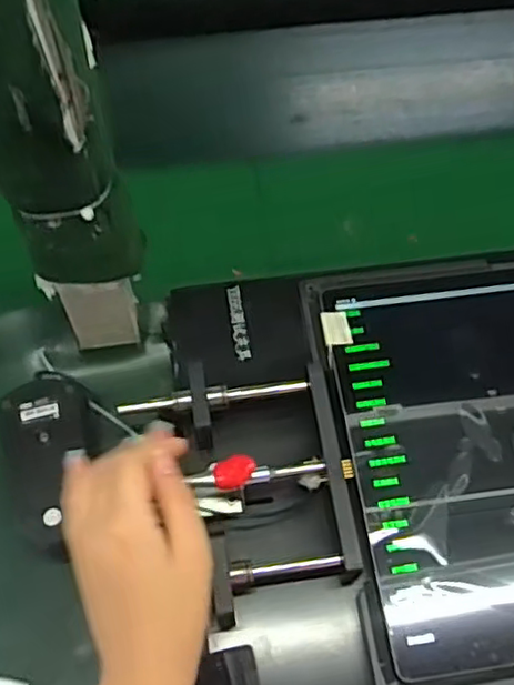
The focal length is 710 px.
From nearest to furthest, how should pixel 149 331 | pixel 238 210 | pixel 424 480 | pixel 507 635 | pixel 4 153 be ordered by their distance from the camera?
pixel 4 153 → pixel 507 635 → pixel 424 480 → pixel 149 331 → pixel 238 210

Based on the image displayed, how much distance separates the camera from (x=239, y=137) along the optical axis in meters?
0.67

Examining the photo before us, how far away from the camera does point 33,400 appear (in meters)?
0.46

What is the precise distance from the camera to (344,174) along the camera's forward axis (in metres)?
0.61

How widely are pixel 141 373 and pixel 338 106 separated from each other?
325 millimetres

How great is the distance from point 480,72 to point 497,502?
0.43m

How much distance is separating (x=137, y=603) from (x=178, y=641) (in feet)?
0.10

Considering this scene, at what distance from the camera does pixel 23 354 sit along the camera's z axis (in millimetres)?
500

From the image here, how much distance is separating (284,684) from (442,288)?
278mm

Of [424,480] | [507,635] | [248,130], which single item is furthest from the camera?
[248,130]

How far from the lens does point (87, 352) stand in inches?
19.74

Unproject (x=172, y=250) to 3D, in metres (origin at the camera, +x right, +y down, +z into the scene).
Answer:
(-0.068, -0.073, 0.587)

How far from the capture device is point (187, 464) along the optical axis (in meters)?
0.45

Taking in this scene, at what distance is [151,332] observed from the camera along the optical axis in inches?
19.75

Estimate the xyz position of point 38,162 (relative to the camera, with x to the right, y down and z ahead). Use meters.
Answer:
(-0.100, -0.081, 0.340)

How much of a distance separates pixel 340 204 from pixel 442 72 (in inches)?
7.26

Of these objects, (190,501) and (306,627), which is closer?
(190,501)

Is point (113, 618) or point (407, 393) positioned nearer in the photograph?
point (113, 618)

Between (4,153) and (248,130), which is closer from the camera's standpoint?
(4,153)

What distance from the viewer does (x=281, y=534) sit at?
1.427 ft

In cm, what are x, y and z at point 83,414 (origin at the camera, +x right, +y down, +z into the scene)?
(-11.2, 4.7, 46.1)

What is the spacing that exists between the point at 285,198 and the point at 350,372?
205 mm

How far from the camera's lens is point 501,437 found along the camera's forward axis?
0.45 metres
